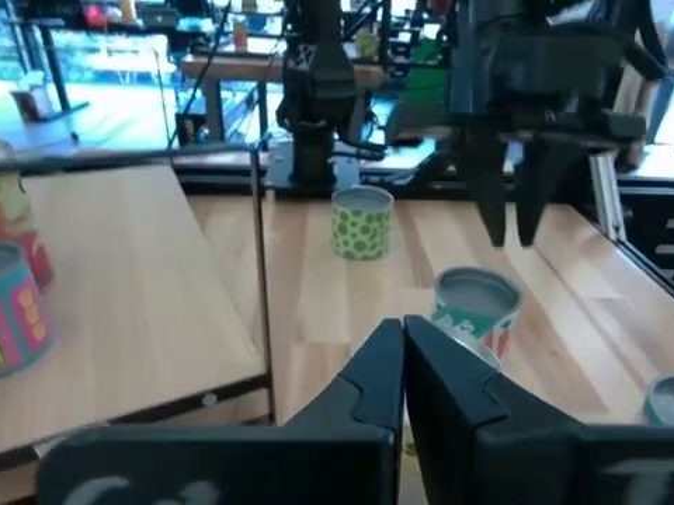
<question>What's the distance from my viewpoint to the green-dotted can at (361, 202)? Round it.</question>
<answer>47 cm</answer>
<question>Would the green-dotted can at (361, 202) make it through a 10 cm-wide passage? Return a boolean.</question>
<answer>true</answer>
